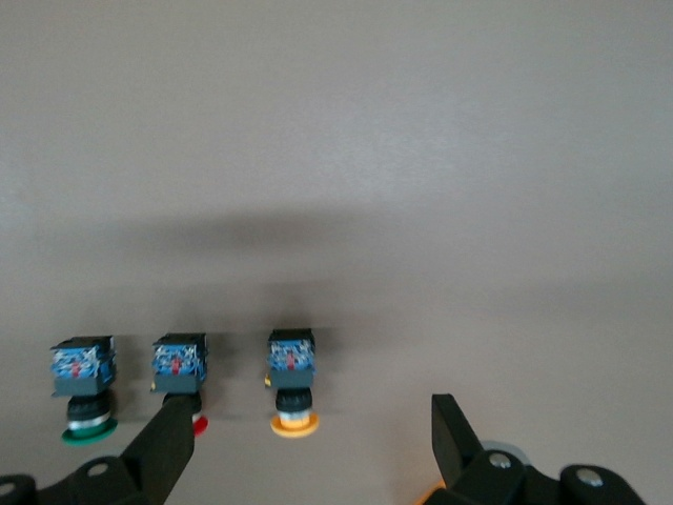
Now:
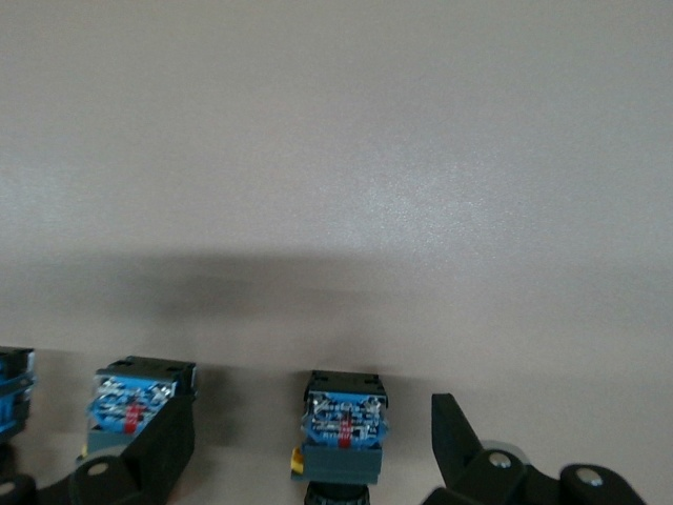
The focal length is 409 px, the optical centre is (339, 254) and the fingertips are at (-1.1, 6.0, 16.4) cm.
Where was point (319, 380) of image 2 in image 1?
[275, 335]
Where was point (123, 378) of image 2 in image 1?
[167, 346]
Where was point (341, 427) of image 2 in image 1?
[288, 359]
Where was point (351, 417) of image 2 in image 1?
[292, 353]
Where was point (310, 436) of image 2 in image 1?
[272, 365]
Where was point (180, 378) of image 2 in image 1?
[198, 342]
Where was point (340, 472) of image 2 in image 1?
[292, 382]
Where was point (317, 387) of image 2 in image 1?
[273, 339]
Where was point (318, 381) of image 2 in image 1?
[274, 335]
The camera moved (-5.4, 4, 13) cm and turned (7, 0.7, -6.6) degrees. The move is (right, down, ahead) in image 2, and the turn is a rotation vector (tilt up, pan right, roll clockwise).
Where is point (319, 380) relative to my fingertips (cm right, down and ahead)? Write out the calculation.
Match in image 1: (275, 335)
Lens distortion: small
With the camera's turn undone = (275, 335) rotated by (-7, -0.7, 6.6) degrees = (256, 380)
Parallax in x = 256 - 319 = -63 px
Pixels from centre = 256 - 339 = -83 px
Depth = (focal length · move right - pixels from centre · move ahead) / parallax = (409 · (-5.4) - (-83) · 13) / (-63) = (-2208.6 - (-1079)) / (-63) = -1129.6 / (-63) = 17.9 cm
Right of the camera = (x - centre x) · depth / focal length = (319 - 339) · 17.9 / 409 = -0.9 cm
Down from the camera = (y - centre y) · depth / focal length = (380 - 254) · 17.9 / 409 = 5.5 cm
From the fingertips = (right, down, depth) - fingertips = (-0.9, 5.5, 17.9) - (-1.1, 6.0, 16.4) = (0.2, -0.5, 1.5) cm
Between the fingers? no
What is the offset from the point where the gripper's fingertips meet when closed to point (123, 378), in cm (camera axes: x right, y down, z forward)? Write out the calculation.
Match in image 1: (167, 346)
Lens distortion: small
With the camera's turn undone = (167, 346) rotated by (-7, -0.7, 6.6) degrees = (143, 379)
Parallax in x = 143 - 123 = 20 px
Pixels from centre = 143 - 339 = -196 px
Depth = (focal length · move right - pixels from centre · move ahead) / parallax = (409 · (-5.4) - (-196) · 13) / 20 = (-2208.6 - (-2548)) / 20 = 339.4 / 20 = 17.0 cm
Right of the camera = (x - centre x) · depth / focal length = (123 - 339) · 17.0 / 409 = -9.0 cm
Down from the camera = (y - centre y) · depth / focal length = (378 - 254) · 17.0 / 409 = 5.2 cm
From the fingertips = (right, down, depth) - fingertips = (-9.0, 5.2, 17.0) - (-1.1, 6.0, 16.4) = (-7.9, -0.8, 0.6) cm
Between the fingers? no
